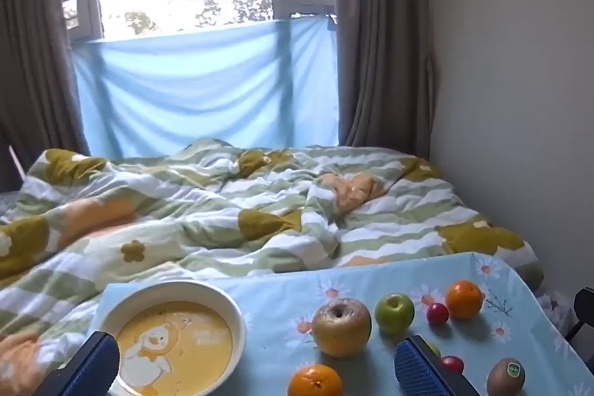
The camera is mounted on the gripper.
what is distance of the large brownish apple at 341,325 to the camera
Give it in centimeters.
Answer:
Approximately 34.6 cm.
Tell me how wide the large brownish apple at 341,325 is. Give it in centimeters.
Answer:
Somewhere near 6.9 cm.
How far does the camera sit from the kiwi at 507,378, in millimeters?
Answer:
Maybe 275 mm.
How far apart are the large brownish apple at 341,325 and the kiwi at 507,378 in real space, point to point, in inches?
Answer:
It's about 8.7 in.
